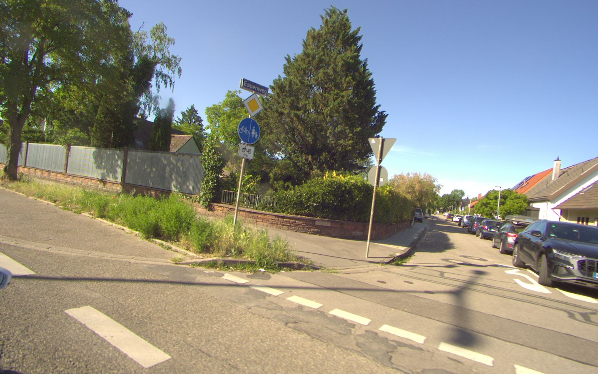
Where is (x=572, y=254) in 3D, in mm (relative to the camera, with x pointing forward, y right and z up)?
(7207, 6388, -1338)

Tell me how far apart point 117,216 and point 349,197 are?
713cm

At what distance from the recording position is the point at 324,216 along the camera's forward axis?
10814 millimetres

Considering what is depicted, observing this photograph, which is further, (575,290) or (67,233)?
(575,290)

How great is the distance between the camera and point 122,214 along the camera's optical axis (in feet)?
25.0

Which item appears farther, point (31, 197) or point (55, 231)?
point (31, 197)

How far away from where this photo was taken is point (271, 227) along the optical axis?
10.4 metres

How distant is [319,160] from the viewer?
26121mm

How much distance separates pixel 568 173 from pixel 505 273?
38.5 metres

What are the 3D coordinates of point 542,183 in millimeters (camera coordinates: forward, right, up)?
(44088, 34708, 1616)

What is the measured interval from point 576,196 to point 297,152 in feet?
79.7

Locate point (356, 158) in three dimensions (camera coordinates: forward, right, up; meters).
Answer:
(25.42, 4.62, 2.95)

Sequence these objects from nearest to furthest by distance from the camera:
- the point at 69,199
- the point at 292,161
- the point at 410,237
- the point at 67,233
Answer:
the point at 67,233 < the point at 69,199 < the point at 410,237 < the point at 292,161

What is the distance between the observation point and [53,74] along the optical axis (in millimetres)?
12766

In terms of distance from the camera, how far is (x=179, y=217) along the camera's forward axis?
278 inches

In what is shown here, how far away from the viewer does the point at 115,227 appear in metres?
7.61

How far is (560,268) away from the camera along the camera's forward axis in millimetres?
7354

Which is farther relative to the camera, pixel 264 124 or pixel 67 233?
pixel 264 124

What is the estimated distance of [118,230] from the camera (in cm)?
738

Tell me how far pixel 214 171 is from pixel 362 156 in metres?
18.3

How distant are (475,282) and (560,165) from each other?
42.8 m

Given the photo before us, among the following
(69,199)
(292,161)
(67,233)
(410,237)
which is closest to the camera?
(67,233)

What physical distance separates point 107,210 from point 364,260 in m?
7.31
